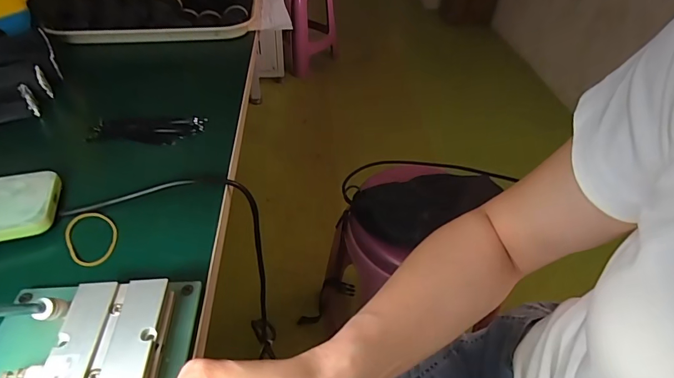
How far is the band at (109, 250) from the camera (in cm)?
32.0
